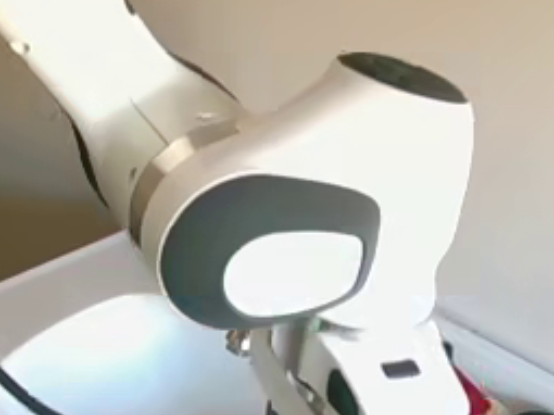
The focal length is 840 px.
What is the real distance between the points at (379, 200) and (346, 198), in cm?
2.3
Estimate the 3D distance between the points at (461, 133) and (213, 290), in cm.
14.4
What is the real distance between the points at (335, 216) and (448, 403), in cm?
13.0
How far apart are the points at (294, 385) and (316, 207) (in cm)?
19.2
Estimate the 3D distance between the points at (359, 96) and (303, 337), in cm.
14.1
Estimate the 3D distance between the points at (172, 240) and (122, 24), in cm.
12.6
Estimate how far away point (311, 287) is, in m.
0.400
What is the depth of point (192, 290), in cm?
39.1
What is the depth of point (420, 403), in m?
0.440
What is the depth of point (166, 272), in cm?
39.2
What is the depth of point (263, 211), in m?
0.374
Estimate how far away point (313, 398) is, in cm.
52.6
